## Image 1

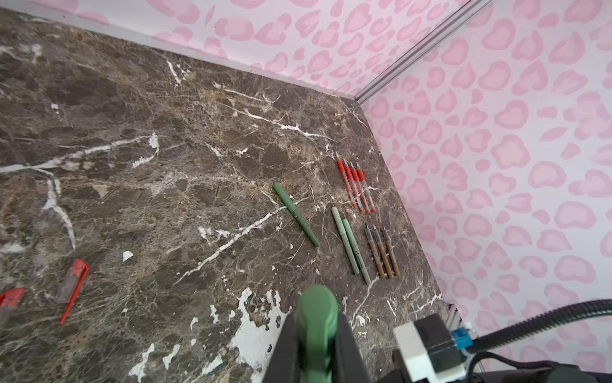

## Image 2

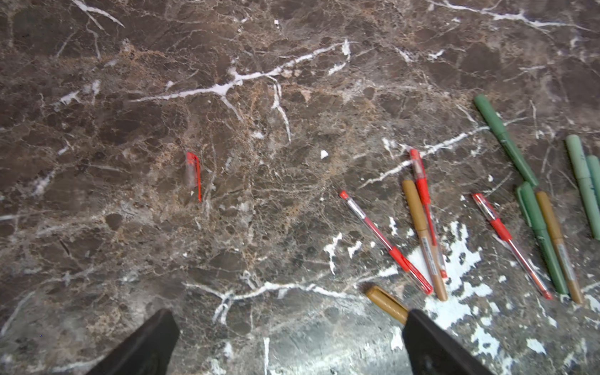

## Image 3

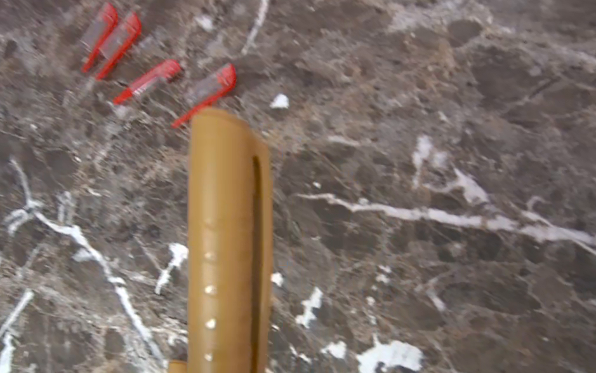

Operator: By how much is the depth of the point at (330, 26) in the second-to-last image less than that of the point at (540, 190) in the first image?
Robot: 306 millimeters
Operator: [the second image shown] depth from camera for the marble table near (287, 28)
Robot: about 311 millimeters
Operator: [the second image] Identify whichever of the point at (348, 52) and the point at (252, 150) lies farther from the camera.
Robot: the point at (348, 52)
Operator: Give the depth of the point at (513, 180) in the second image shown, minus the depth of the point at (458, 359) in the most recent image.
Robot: 131 millimeters
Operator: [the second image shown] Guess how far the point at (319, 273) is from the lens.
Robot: about 272 millimeters
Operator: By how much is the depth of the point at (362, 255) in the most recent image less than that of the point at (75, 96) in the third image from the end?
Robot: 66 millimeters
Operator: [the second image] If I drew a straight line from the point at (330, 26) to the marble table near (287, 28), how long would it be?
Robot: about 59 millimeters
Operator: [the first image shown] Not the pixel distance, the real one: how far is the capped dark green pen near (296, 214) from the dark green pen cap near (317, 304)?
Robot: about 381 millimeters
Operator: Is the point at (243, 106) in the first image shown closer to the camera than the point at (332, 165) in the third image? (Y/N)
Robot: N
